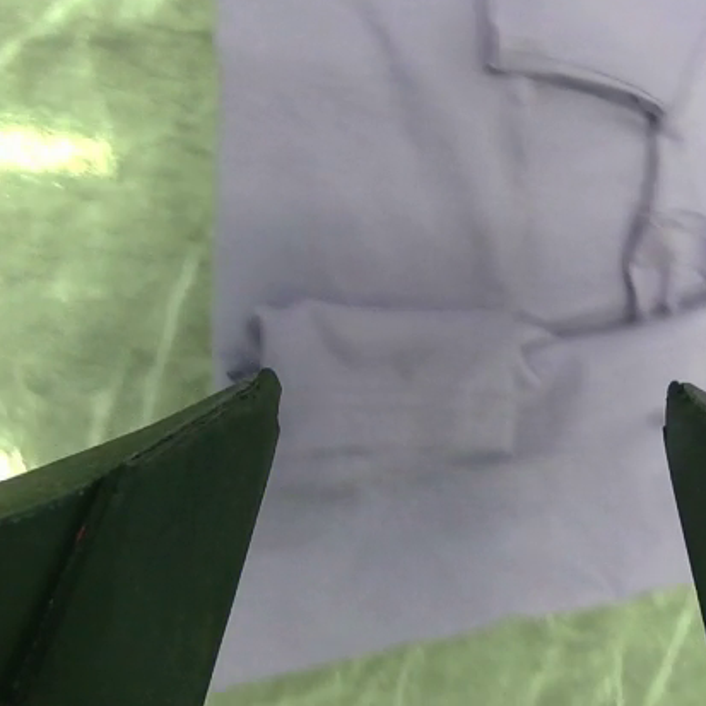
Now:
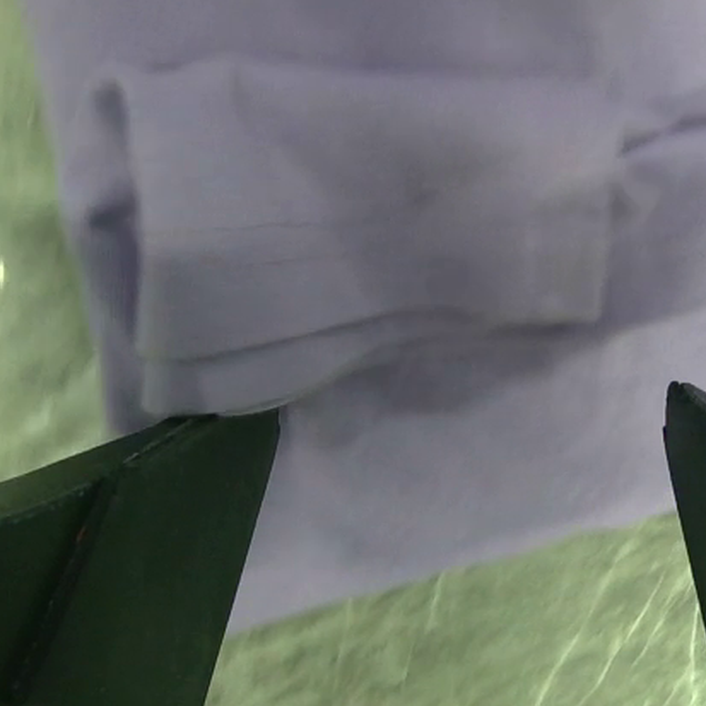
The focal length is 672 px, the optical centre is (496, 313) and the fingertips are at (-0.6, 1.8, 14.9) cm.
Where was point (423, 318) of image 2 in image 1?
[404, 447]
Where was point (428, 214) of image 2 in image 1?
[407, 384]
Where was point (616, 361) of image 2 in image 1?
[527, 487]
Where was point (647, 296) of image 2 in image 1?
[543, 441]
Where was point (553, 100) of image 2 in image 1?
[481, 322]
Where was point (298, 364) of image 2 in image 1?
[325, 469]
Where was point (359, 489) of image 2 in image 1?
[353, 570]
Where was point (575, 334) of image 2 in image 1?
[500, 466]
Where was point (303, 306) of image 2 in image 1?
[332, 433]
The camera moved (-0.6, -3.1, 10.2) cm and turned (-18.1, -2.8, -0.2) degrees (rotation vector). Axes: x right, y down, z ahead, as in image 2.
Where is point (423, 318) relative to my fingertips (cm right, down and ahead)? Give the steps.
Match in image 1: (404, 447)
Lens distortion: small
Corrected for the turn = (404, 447) rotated by (18.1, 2.8, 0.2) degrees = (438, 232)
Parallax in y = 232 - 318 = -86 px
Pixels from centre = 232 - 313 = -81 px
Depth = (focal length * move down - pixels from centre * move ahead) / parallax = (672 * (-3.1) - (-81) * 10.2) / (-86) = (-2083.2 - (-826.2)) / (-86) = -1257 / (-86) = 14.6 cm
Right of the camera = (x - centre x) * depth / focal length = (423 - 496) * 14.6 / 672 = -1.6 cm
Down from the camera = (y - centre y) * depth / focal length = (318 - 313) * 14.6 / 672 = 0.1 cm
Offset = (right, down, depth) - fingertips = (-1.6, 0.1, 14.6) - (-0.6, 1.8, 14.9) = (-1.0, -1.7, -0.3) cm
Is that point where the fingertips would close? maybe
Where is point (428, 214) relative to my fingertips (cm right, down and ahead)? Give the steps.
Match in image 1: (407, 384)
Lens distortion: small
Corrected for the turn = (407, 384) rotated by (18.1, 2.8, 0.2) degrees = (439, 169)
Parallax in y = 169 - 214 = -45 px
Pixels from centre = 169 - 313 = -144 px
Depth = (focal length * move down - pixels from centre * move ahead) / parallax = (672 * (-3.1) - (-144) * 10.2) / (-45) = (-2083.2 - (-1468.8)) / (-45) = -614.4 / (-45) = 13.7 cm
Right of the camera = (x - centre x) * depth / focal length = (428 - 496) * 13.7 / 672 = -1.4 cm
Down from the camera = (y - centre y) * depth / focal length = (214 - 313) * 13.7 / 672 = -2.0 cm
Offset = (right, down, depth) - fingertips = (-1.4, -2.0, 13.7) - (-0.6, 1.8, 14.9) = (-0.8, -3.8, -1.2) cm
Is that point where the fingertips would close? no
